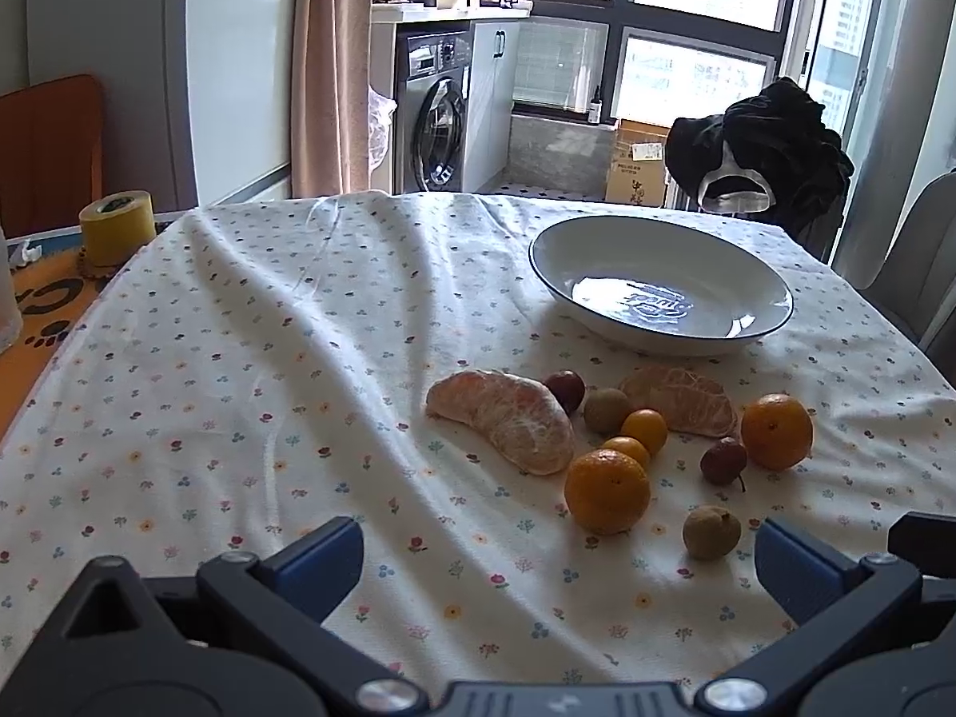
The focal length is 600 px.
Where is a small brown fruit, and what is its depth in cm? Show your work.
Pixel: (607, 408)
Edges: (592, 431), (617, 389)
Apparent size = √((617 − 592)² + (431 − 389)²) = 49 px
Real size ≈ 2.8 cm
Depth = focal length × real size / apparent size = 600 × 2.8 / 49 = 34.3 cm
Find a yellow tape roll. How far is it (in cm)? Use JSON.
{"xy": [118, 224], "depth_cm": 43.4}
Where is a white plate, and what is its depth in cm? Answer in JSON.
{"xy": [655, 285], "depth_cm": 49.6}
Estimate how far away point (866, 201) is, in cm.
129.8
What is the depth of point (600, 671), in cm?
21.9
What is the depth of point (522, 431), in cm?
31.6
